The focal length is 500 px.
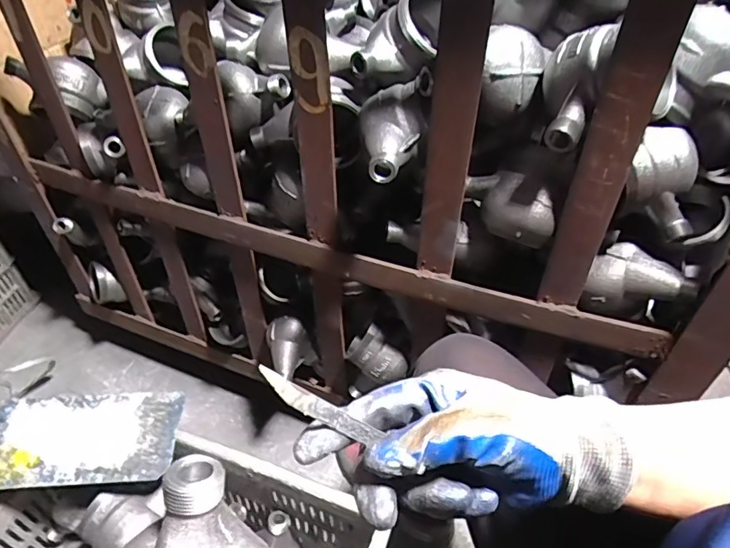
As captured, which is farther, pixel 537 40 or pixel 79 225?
pixel 79 225

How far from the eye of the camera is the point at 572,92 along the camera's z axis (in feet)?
1.333

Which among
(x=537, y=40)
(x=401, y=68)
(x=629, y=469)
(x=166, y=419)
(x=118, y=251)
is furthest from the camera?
(x=118, y=251)

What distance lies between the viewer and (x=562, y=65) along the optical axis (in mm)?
406

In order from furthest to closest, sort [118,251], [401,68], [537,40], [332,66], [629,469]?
[118,251] → [332,66] → [401,68] → [537,40] → [629,469]

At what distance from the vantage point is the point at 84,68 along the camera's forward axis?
0.686 m

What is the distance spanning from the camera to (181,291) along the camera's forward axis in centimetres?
81.7

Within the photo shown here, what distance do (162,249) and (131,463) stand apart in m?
0.312

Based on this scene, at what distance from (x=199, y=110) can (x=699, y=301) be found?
0.538 metres

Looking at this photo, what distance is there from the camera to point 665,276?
0.466 m

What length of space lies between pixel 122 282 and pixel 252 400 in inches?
12.71

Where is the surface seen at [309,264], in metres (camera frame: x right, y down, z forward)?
(-0.069, -0.012, 0.622)

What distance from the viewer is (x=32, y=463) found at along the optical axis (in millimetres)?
601

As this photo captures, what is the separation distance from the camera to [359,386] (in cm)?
76.1

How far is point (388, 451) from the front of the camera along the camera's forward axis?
10.39 inches

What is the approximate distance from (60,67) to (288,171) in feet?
1.205

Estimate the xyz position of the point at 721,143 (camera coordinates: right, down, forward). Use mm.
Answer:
(370, -135, 523)

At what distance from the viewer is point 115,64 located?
0.562 m

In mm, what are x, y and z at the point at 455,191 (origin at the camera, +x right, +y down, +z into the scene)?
(88, -80, 487)

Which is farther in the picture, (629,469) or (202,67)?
(202,67)

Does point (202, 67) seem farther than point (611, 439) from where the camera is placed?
Yes

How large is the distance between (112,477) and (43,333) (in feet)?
2.144

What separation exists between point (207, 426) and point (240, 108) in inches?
24.41
